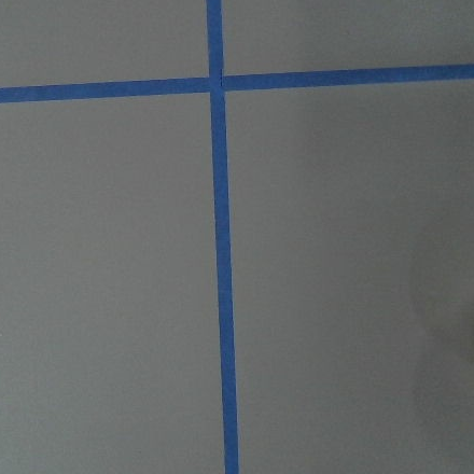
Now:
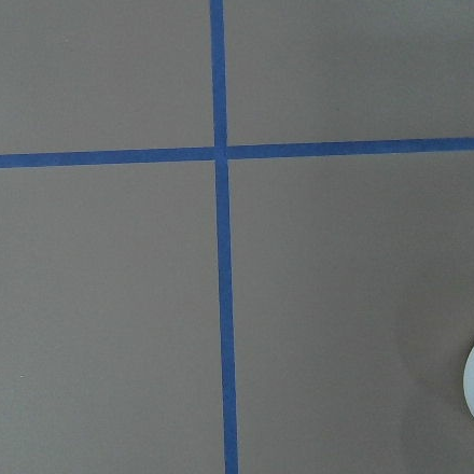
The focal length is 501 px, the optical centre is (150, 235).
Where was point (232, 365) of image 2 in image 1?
[230, 320]
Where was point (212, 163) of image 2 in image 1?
[207, 95]
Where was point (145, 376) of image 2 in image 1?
[136, 333]
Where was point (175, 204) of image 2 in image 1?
[166, 142]
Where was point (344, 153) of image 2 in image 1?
[354, 82]
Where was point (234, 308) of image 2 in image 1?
[232, 258]
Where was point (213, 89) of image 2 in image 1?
[208, 11]
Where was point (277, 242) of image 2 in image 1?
[280, 184]
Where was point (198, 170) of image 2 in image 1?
[192, 104]
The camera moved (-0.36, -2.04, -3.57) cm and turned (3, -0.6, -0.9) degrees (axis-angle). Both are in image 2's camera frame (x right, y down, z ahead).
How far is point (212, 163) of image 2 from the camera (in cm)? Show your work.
In image 1: (207, 95)
Lens distortion: small
With the camera's turn undone = (207, 95) rotated by (-3, 0.6, 0.9) degrees = (214, 124)
Disparity in y = 124 - 163 = -39 px
Pixels from centre = 124 - 235 = -111 px
Depth = (focal length × move down - pixels from centre × move ahead) / disparity = (501 × (-2.04) - (-111) × (-3.57)) / (-39) = (-1022.04 - 396.27) / (-39) = -1418.31 / (-39) = 36.4 cm
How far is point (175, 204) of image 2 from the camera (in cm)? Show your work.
In image 1: (166, 142)
Lens distortion: small
With the camera's turn undone = (166, 142) rotated by (-3, 0.6, 0.9) degrees = (172, 169)
Disparity in y = 169 - 204 = -35 px
Pixels from centre = 169 - 235 = -66 px
Depth = (focal length × move down - pixels from centre × move ahead) / disparity = (501 × (-2.04) - (-66) × (-3.57)) / (-35) = (-1022.04 - 235.62) / (-35) = -1257.66 / (-35) = 35.9 cm
